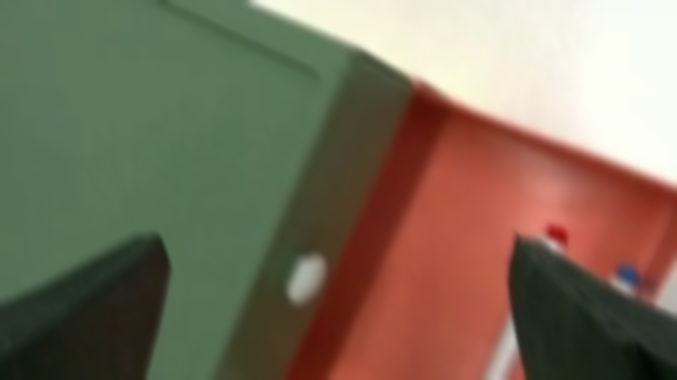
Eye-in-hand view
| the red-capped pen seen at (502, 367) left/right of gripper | Right. |
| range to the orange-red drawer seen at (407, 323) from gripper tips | 23.8 cm. |
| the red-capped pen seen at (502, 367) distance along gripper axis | 6.5 cm. |
